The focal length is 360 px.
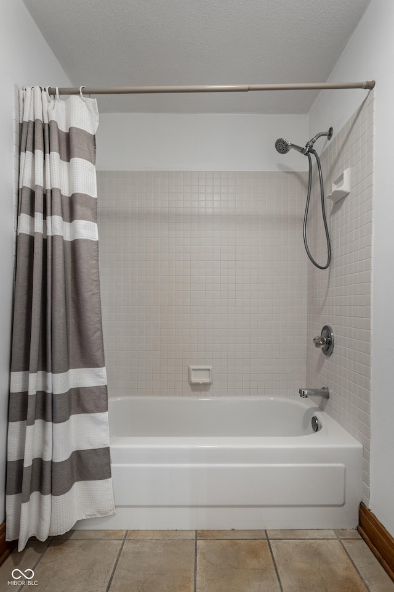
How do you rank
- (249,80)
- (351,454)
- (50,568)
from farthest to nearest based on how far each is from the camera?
(249,80) → (351,454) → (50,568)

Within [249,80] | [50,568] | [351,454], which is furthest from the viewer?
[249,80]

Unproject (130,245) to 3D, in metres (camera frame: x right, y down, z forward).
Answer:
(-0.47, -0.35, 2.52)

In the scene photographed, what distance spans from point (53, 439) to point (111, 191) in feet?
5.55

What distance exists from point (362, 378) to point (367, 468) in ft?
1.32

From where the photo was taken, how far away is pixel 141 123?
253 centimetres

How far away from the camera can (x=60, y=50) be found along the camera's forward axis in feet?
6.40

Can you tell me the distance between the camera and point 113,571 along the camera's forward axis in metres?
1.40

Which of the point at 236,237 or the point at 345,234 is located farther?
the point at 236,237

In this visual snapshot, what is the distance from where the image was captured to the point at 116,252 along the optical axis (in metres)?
2.52

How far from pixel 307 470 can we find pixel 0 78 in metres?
2.16

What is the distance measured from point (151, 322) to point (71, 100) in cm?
142

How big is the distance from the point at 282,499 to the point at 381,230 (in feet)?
4.26

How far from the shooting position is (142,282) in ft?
8.27

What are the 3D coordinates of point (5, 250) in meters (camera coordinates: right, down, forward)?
(-0.81, -0.19, 1.51)

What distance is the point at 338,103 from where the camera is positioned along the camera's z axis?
199cm

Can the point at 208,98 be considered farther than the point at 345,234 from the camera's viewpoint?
Yes

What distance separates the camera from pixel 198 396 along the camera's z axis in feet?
8.21

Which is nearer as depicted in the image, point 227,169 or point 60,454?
point 60,454

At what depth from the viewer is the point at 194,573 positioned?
55.0 inches

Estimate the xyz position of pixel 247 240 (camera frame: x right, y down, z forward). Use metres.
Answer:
(0.36, -0.39, 2.53)

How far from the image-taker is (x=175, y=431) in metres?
2.44

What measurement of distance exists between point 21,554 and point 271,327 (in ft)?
6.05
